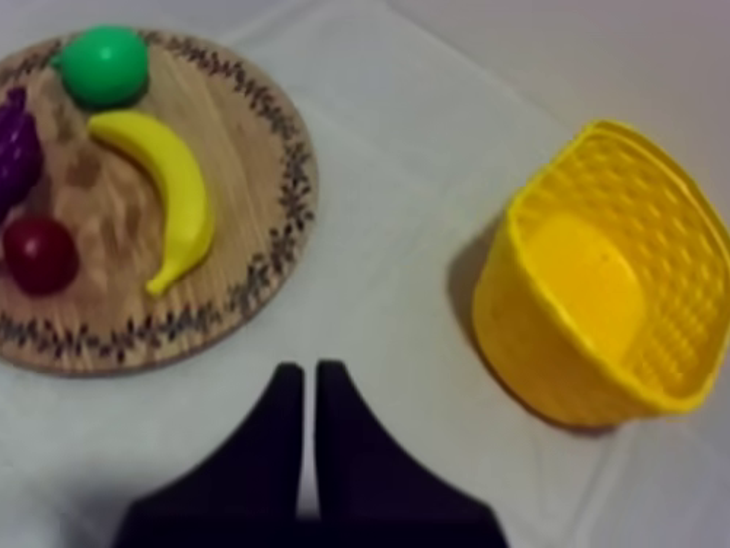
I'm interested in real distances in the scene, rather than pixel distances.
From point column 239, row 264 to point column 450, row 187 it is 19.1 cm.
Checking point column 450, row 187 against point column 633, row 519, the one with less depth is point column 633, row 519.
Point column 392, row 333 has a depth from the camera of 37.5 cm.
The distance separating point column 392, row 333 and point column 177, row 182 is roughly 16.9 cm.
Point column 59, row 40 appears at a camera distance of 39.3 cm.
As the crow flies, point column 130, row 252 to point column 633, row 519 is 40.3 cm.
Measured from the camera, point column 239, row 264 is 35.2 cm away.
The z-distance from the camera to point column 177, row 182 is 32.8 cm.
